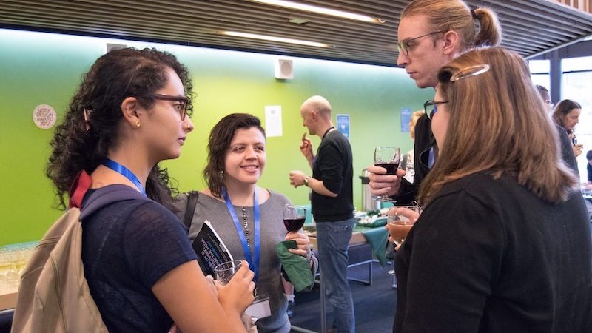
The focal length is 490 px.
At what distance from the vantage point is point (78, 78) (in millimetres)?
4805

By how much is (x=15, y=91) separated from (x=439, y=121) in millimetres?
4380

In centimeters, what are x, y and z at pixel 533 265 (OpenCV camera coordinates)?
(50, 21, 103)

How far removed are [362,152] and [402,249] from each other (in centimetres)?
637

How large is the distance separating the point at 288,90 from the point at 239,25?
2064 mm

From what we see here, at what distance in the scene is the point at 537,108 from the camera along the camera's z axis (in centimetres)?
113

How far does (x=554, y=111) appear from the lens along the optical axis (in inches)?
197

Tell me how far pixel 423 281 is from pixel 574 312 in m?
0.41

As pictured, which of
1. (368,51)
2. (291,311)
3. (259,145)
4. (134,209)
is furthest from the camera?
(368,51)

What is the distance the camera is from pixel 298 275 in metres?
2.17

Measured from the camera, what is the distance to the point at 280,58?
6234mm

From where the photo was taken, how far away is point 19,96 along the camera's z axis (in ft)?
14.6

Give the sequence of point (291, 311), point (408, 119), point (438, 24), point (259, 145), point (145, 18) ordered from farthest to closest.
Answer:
point (408, 119) → point (291, 311) → point (145, 18) → point (259, 145) → point (438, 24)

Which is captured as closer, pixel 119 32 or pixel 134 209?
pixel 134 209

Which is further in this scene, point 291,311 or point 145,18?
point 291,311

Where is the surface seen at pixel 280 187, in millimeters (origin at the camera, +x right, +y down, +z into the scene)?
(-199, 277, 6453)

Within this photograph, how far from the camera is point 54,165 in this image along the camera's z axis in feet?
4.66

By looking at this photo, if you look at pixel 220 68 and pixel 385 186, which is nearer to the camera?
pixel 385 186

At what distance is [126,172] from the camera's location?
4.11 ft

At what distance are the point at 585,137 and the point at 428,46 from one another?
25.3ft

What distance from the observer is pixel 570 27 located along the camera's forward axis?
5.82 m

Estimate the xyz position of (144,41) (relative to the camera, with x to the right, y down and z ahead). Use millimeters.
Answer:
(-1500, -1243, 4871)

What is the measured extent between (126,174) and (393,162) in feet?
3.83
